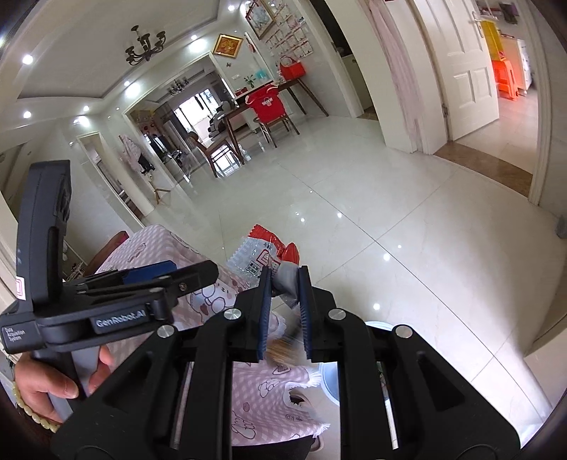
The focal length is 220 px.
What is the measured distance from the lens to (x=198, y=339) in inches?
2.62

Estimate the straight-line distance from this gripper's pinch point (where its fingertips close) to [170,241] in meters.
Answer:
0.34

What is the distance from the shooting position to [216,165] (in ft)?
11.42

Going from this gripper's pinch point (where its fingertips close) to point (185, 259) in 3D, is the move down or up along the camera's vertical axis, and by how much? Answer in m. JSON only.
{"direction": "down", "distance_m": 0.040}

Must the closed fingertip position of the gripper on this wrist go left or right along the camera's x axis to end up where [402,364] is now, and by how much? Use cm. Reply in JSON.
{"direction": "right", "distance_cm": 3.8}

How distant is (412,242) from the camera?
36.29 inches

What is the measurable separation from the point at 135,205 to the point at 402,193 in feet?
13.78

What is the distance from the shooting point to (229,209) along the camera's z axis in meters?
2.08

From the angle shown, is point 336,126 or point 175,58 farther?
point 175,58

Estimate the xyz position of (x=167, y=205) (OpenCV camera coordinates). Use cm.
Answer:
(-207.4, -26.2, 342.3)

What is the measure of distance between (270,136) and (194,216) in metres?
1.46

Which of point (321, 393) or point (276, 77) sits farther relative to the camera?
point (276, 77)

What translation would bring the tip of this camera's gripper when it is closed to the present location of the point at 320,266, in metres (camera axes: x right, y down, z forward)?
(0.176, 0.203, 0.960)

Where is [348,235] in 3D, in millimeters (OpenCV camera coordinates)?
(342, 84, 1153)

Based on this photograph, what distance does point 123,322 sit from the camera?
0.09m

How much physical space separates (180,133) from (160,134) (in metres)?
0.49

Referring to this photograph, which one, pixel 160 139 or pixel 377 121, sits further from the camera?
pixel 160 139

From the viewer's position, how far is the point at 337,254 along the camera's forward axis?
3.599 feet

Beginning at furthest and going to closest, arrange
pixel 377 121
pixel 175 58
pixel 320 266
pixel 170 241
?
pixel 175 58, pixel 377 121, pixel 320 266, pixel 170 241

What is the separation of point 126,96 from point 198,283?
4746mm

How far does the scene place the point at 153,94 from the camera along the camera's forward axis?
140.86 inches

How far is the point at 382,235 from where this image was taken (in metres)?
1.04

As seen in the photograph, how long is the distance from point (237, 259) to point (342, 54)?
284.2 centimetres

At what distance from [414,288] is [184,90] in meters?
5.32

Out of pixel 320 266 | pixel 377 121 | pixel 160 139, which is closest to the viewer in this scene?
pixel 320 266

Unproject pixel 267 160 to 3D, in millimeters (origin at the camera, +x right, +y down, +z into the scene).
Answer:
(-219, -717, 2578)

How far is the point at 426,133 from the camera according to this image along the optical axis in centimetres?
120.7
